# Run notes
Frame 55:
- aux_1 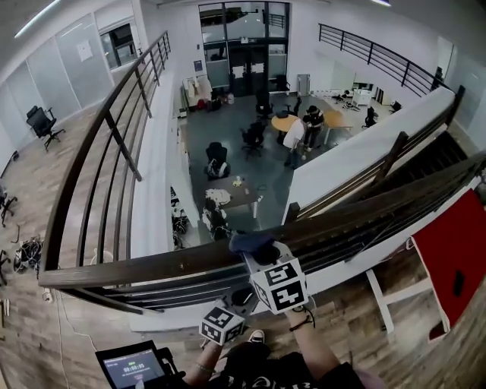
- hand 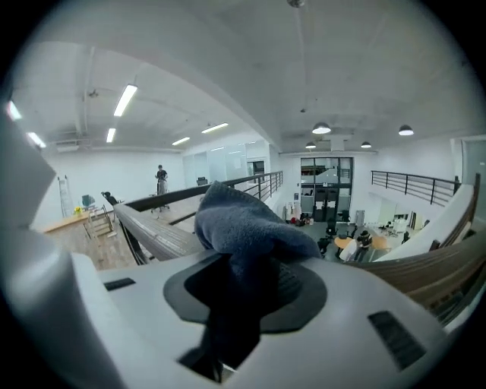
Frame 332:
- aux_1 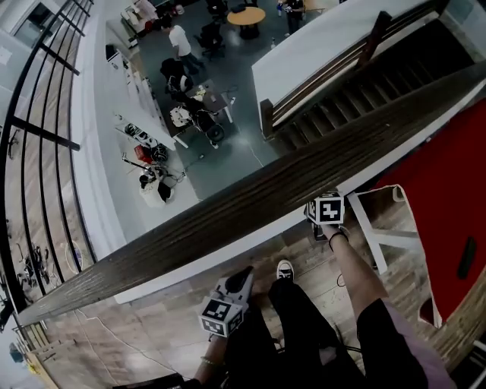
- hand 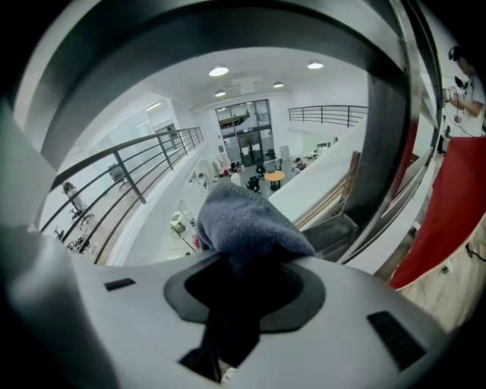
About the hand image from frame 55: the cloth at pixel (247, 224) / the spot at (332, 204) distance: 29.4 ft.
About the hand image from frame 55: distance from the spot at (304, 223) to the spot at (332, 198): 8.6 ft.
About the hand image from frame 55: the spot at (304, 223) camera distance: 23.5 ft.
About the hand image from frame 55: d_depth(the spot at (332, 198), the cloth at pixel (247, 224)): 21.4 ft.
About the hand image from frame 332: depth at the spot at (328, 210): 8.4 ft.
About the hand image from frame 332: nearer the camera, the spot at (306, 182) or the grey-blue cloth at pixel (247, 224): The grey-blue cloth at pixel (247, 224).
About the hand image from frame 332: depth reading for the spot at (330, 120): 13.3 ft.
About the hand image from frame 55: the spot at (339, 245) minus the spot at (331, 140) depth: -3.0 ft.
